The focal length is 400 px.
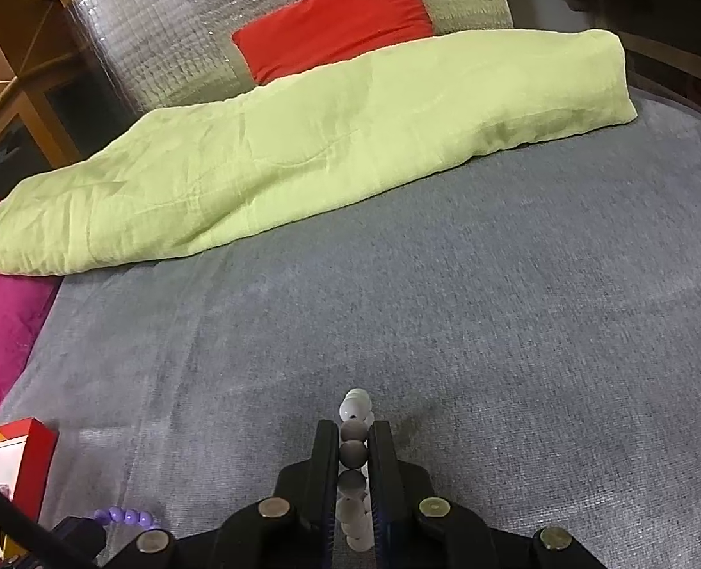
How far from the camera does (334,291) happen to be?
0.925ft

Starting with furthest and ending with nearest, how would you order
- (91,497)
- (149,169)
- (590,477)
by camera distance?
(149,169)
(91,497)
(590,477)

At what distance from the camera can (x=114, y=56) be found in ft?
2.486

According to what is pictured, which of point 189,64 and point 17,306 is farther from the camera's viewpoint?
point 189,64

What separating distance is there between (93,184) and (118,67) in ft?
2.114

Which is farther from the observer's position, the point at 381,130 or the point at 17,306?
the point at 17,306

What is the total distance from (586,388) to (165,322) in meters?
0.341

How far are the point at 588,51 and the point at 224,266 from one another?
0.428 m

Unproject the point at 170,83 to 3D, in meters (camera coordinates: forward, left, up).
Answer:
(0.848, 0.458, 0.534)

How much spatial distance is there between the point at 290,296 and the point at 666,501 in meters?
0.274

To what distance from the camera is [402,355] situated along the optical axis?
21.9 centimetres

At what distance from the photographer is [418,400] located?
0.193m

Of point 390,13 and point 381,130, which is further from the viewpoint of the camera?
point 390,13

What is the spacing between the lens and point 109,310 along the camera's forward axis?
407mm

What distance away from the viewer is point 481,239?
0.883ft

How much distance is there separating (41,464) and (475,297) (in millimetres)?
384

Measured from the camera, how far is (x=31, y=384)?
1.202 feet

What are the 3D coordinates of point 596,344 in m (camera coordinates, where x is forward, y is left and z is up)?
(0.178, -0.131, -0.029)

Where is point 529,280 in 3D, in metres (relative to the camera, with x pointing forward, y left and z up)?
(0.227, -0.111, 0.005)

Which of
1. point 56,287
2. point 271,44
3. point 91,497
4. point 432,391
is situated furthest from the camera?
point 271,44

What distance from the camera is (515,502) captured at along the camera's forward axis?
5.41 inches

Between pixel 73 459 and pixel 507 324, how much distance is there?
35.4 centimetres

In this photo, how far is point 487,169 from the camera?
33.7cm
